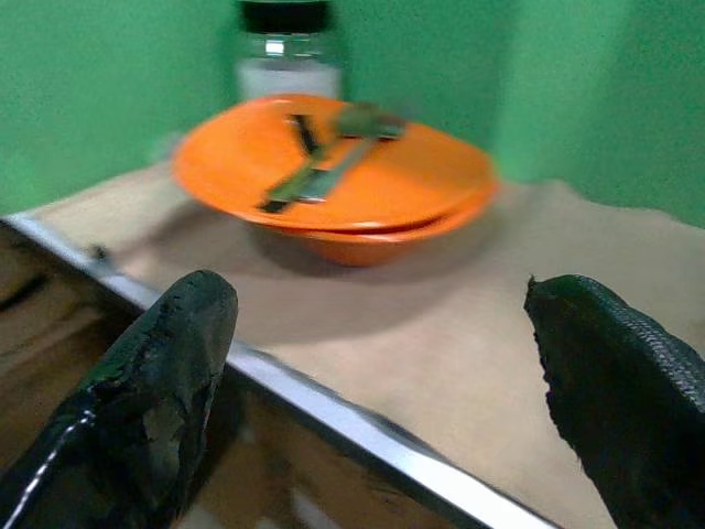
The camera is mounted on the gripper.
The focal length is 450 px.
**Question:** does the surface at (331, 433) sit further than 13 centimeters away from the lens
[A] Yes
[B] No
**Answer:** A

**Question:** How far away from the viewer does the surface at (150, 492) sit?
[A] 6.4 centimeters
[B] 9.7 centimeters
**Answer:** A

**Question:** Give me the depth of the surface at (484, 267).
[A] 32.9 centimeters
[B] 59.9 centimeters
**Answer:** A

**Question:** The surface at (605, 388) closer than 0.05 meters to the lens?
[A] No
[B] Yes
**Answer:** A

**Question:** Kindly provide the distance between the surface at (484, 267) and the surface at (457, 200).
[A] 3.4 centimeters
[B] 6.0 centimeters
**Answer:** B

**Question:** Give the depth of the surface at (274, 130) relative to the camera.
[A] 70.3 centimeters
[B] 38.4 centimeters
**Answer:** B

